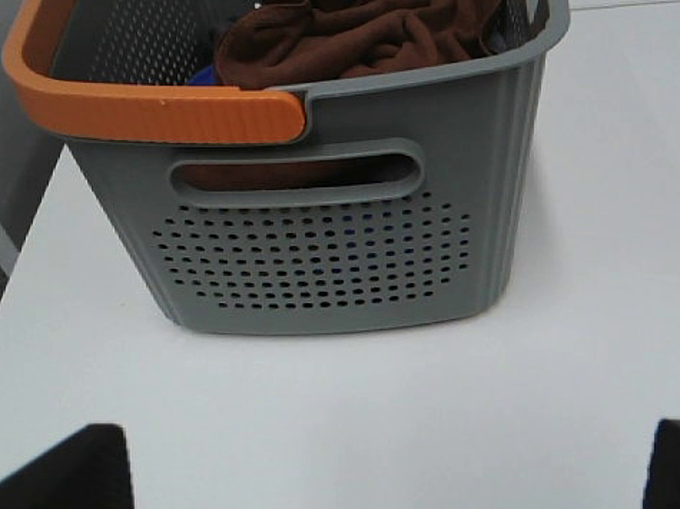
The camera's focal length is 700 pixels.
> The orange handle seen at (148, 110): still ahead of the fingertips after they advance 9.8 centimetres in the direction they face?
Yep
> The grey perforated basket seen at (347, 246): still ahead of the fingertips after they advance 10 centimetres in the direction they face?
Yep
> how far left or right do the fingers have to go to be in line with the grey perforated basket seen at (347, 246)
1.8 centimetres to the left
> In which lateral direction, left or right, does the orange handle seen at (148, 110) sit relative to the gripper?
Left
